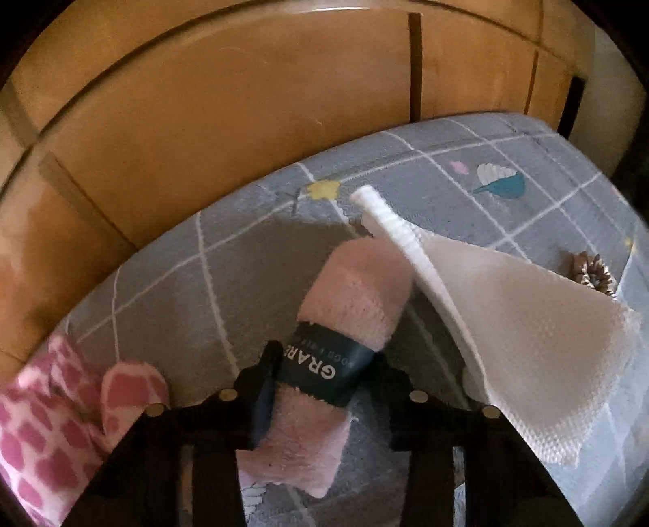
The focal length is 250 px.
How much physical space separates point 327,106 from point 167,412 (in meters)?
0.266

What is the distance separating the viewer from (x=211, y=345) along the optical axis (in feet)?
0.434

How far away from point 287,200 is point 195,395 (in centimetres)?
14.4

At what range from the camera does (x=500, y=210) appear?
146mm

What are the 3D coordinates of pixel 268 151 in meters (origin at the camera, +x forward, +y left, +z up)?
(0.216, 0.052, 0.129)

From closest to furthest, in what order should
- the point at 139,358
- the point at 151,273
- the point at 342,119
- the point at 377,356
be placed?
the point at 377,356
the point at 139,358
the point at 151,273
the point at 342,119

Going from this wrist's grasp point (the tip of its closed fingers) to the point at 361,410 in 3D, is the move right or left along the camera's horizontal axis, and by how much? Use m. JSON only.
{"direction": "right", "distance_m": 0.019}

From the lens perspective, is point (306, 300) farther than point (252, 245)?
No

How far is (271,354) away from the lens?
0.335 feet

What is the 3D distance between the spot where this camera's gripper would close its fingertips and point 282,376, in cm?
3.9

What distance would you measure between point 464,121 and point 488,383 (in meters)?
0.272

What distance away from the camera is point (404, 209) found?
15.6 centimetres

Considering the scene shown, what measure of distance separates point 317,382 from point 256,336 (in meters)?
0.054

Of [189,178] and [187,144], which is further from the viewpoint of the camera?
[189,178]

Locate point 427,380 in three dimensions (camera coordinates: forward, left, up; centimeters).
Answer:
(10.8, -5.2, -4.8)

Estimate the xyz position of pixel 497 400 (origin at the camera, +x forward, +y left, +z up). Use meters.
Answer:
(0.084, -0.081, -0.055)

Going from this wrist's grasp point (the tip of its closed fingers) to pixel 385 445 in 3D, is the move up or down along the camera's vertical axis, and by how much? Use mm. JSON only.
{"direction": "down", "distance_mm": 42}

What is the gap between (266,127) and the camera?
0.640ft

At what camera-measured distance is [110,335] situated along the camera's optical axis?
0.485 feet

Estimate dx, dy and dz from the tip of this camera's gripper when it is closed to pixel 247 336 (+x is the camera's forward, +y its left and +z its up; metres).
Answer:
(0.001, 0.041, 0.005)

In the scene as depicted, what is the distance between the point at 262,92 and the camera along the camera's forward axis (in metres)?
0.165

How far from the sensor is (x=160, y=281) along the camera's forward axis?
0.528 feet

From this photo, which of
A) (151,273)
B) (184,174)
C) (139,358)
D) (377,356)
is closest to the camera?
(377,356)

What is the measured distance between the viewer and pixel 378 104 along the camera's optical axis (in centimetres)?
22.2

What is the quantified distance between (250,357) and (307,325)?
0.047 metres

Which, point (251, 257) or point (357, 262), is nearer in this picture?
point (357, 262)

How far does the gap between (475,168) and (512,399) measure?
0.591ft
